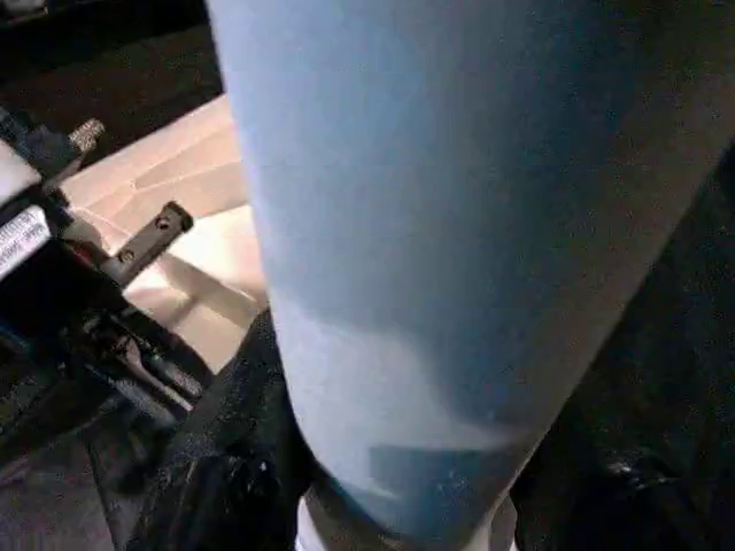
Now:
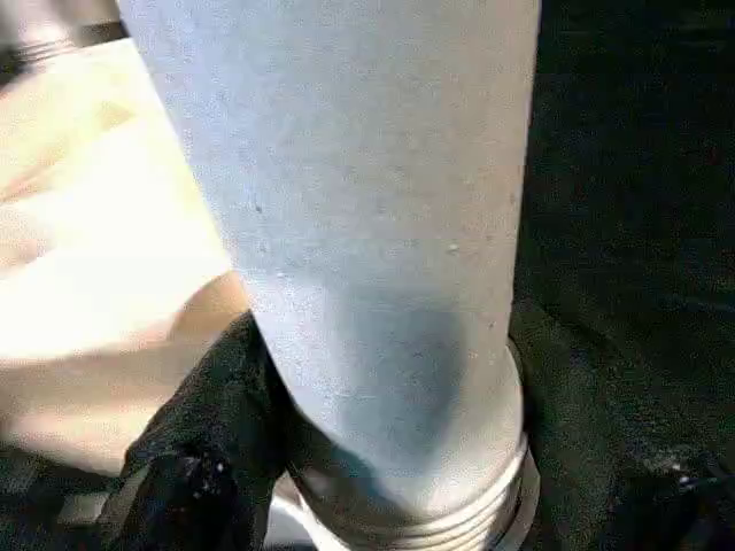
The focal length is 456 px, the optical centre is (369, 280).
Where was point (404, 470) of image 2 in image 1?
out of view
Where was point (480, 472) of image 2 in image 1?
out of view
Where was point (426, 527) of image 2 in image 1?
out of view
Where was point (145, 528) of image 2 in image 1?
on the gripper
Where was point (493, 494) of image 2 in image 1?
out of view
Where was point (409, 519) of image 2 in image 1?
out of view
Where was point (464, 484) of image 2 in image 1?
out of view
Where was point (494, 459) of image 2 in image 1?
out of view
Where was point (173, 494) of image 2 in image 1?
on the gripper
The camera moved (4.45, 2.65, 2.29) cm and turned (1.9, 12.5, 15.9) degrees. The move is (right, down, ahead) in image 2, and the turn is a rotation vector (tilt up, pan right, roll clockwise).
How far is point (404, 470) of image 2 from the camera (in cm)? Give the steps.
In image 1: out of view, so can't triangulate
Estimated depth ~ 7.7 cm
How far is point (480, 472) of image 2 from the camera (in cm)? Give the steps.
In image 1: out of view, so can't triangulate
Estimated depth ~ 8.2 cm
